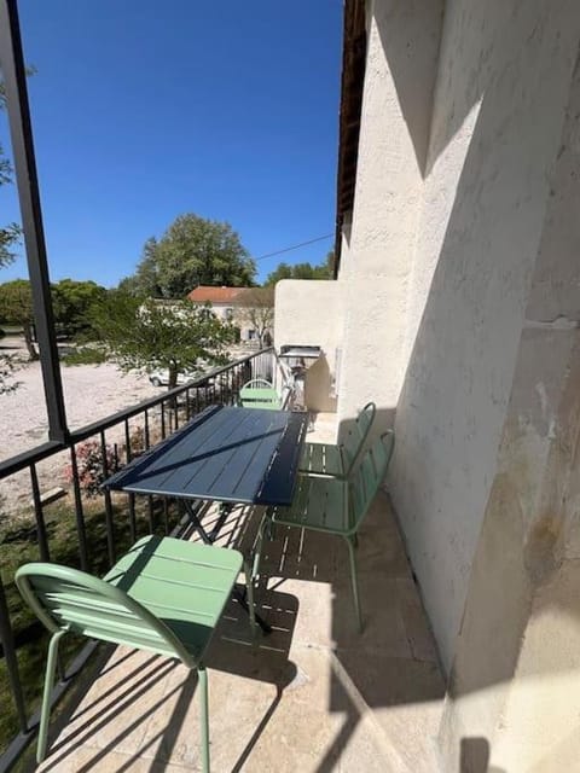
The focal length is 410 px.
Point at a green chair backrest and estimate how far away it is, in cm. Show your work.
Pixel: (94, 609)
Opposite edges: (16, 575), (193, 660)
Apparent span = √((193 - 16)² + (660 - 575)²) = 196 px
Actual span ≈ 43.3 cm
Distance from the camera = focal length · actual span / apparent span = 410 · 43.3 / 196 = 90.6 cm
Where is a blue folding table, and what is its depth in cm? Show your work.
Pixel: (221, 461)
Opposite edges: (105, 486), (303, 442)
Apparent span = √((303 - 105)² + (486 - 442)²) = 203 px
Actual span ≈ 77.5 cm
Distance from the camera = focal length · actual span / apparent span = 410 · 77.5 / 203 = 156.5 cm
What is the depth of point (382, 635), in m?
1.436
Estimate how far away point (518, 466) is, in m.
0.843
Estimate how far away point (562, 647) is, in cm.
80.3
